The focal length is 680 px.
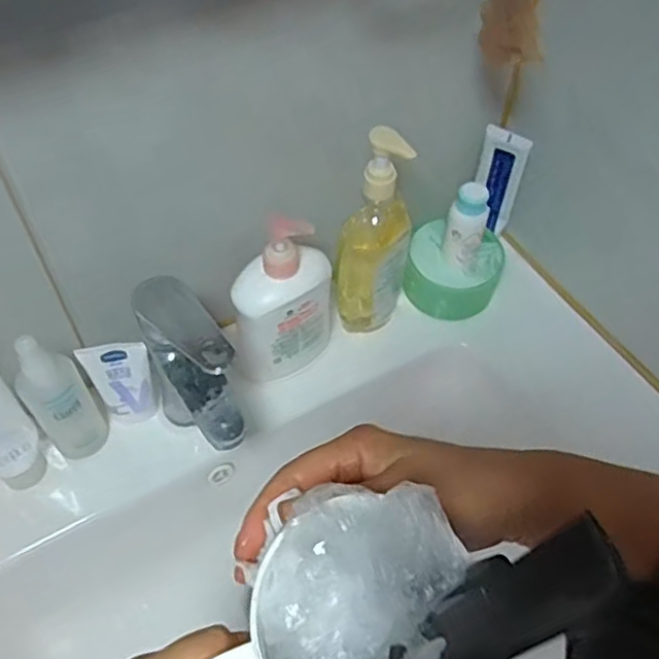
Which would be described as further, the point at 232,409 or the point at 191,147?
the point at 191,147

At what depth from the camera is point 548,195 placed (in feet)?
2.210

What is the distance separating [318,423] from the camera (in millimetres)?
671

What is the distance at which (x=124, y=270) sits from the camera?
0.636 m

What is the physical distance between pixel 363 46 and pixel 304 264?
18.4cm

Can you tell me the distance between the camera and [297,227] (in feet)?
1.780

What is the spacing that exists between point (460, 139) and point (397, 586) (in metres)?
0.512

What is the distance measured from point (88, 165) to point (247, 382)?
24.2 cm

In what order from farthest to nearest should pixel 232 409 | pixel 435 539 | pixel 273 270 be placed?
pixel 273 270 → pixel 232 409 → pixel 435 539

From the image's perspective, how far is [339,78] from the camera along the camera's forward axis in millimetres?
569

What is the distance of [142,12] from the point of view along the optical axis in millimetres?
494

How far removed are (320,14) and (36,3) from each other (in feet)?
0.663

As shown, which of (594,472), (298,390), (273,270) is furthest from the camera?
(298,390)

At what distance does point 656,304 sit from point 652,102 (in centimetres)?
17.9

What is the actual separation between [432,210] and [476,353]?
0.503 ft

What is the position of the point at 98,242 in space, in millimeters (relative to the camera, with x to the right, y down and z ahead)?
(-207, -78, 610)

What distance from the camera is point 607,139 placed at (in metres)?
0.598

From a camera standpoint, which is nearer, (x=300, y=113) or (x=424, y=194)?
(x=300, y=113)

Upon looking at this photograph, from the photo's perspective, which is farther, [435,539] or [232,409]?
[232,409]

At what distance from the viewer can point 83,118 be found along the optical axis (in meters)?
0.535

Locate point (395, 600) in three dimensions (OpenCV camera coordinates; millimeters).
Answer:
(23, 92, 232)

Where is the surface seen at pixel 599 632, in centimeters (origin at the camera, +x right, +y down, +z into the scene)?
(12.4, 13.9, 31.3)

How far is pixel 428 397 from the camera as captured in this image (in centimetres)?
69.3
